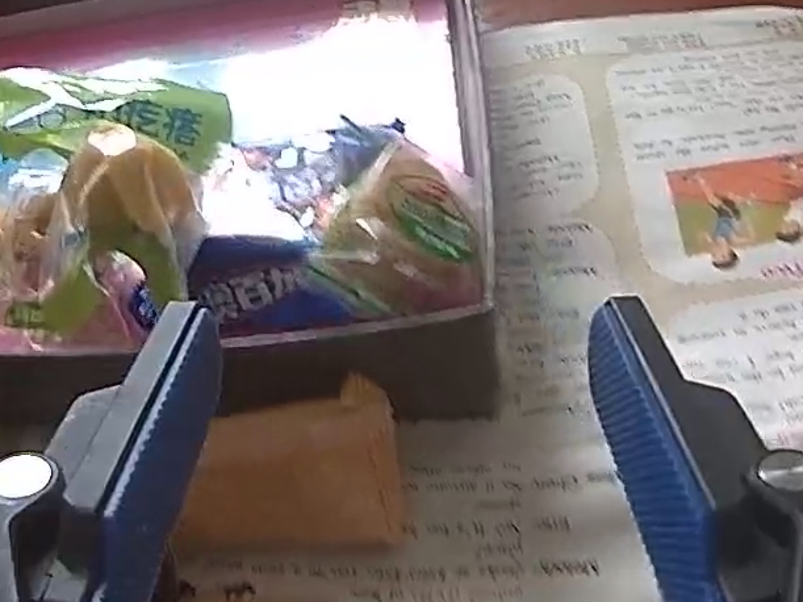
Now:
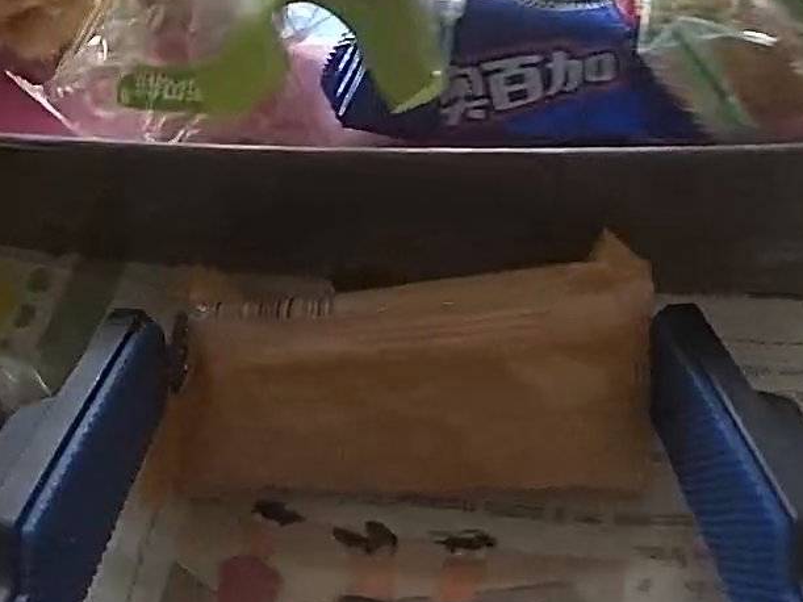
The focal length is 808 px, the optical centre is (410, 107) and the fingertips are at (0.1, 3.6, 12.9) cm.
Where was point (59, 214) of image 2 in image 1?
out of view
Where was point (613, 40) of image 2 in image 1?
[303, 259]
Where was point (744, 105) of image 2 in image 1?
[377, 296]
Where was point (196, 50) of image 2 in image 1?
[44, 292]
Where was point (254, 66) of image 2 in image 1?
[77, 301]
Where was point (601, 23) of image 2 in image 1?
[297, 248]
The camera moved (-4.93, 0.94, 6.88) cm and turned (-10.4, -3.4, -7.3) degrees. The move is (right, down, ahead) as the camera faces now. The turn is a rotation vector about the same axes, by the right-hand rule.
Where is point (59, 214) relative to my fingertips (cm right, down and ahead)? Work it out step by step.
Same point in image 1: out of view, so can't triangulate
Depth: about 13.2 cm
Right of the camera: about -6.2 cm
Down from the camera: about 1.9 cm
From the fingertips = (right, down, depth) - fingertips = (-6.2, 1.9, 13.2) - (0.1, 3.6, 12.9) = (-6.3, -1.7, 0.3) cm
Is that point where the fingertips would close? no
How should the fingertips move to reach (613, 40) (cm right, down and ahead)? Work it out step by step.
Same point in image 1: (303, 259)
Lens distortion: small
With the camera's turn undone = (303, 259) rotated by (10.4, 3.4, 7.3) degrees = (344, 99)
Shift in x = 344 - 613 = -269 px
Pixels from centre = 344 - 410 = -66 px
Depth = (focal length * move right - pixels from centre * move ahead) / shift = (808 * (-4.93) - (-66) * 6.88) / (-269) = (-3983.44 - (-454.08)) / (-269) = -3529.36 / (-269) = 13.1 cm
Right of the camera = (x - centre x) * depth / focal length = (613 - 410) * 13.1 / 808 = 3.3 cm
Down from the camera = (y - centre y) * depth / focal length = (40 - 107) * 13.1 / 808 = -1.1 cm
From the fingertips = (right, down, depth) - fingertips = (3.3, -1.1, 13.1) - (0.1, 3.6, 12.9) = (3.2, -4.7, 0.2) cm
Is that point where the fingertips would close? no
